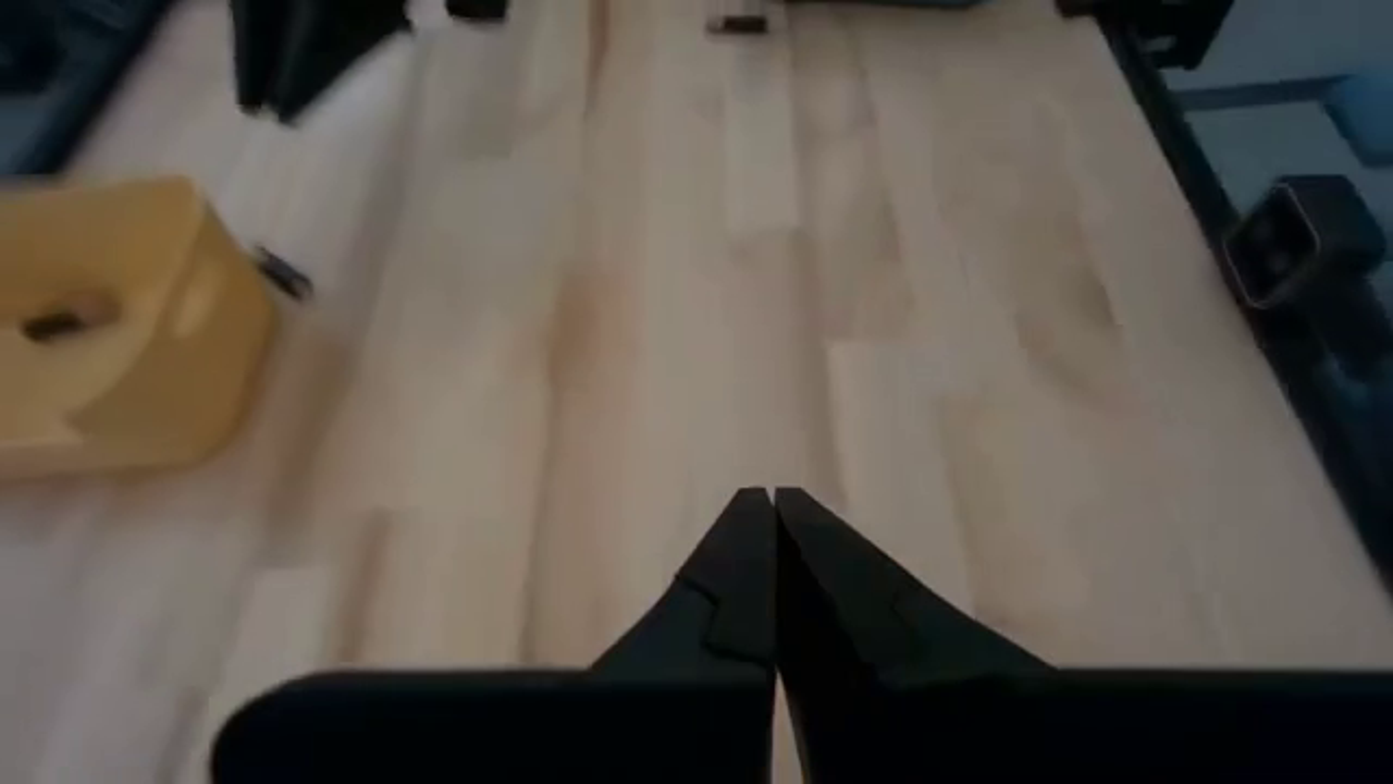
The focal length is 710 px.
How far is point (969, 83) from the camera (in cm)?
43.4
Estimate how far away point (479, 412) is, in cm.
35.3
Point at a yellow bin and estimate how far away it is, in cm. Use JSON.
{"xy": [122, 395], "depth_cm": 30.2}
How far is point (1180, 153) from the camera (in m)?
0.382
